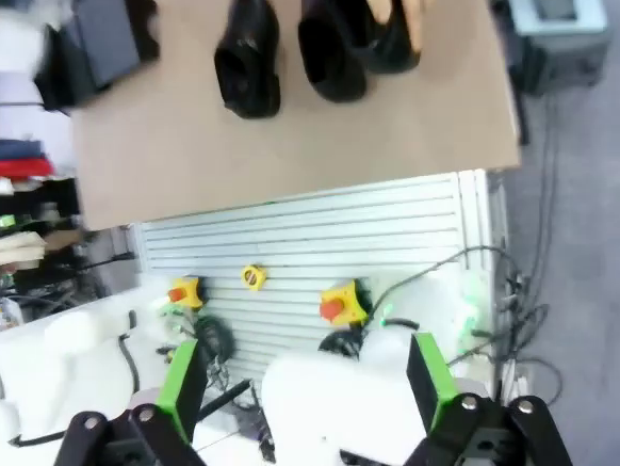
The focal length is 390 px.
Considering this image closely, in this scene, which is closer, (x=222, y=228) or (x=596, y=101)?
(x=222, y=228)

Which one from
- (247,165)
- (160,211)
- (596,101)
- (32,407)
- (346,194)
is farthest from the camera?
(32,407)

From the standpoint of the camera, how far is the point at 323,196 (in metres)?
0.813

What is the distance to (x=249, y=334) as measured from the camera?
3.330 feet

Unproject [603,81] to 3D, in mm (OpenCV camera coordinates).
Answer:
(1069, -547, 1038)

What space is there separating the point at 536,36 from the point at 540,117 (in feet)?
1.562

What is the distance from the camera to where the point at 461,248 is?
682 millimetres

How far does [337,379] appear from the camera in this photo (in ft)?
1.342

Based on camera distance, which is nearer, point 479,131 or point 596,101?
point 479,131

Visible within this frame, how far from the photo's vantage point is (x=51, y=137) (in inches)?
112.02

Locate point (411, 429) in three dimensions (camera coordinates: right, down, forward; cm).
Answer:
(10.8, 20.6, 36.3)

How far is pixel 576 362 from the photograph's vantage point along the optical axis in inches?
48.73

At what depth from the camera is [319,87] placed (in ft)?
1.699

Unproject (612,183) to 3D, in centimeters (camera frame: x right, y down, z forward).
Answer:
(109.7, -17.8, 109.4)

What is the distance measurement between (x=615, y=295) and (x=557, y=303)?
0.247m

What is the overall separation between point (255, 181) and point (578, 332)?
4.440 ft

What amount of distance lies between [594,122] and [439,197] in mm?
948

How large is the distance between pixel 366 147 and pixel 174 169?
1.518 feet

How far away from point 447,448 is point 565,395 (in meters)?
1.699

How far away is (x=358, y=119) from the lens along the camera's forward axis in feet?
1.958

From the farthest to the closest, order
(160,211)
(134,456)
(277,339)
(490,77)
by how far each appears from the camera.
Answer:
(277,339), (160,211), (490,77), (134,456)

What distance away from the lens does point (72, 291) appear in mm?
3248

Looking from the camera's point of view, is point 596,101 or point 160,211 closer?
point 160,211
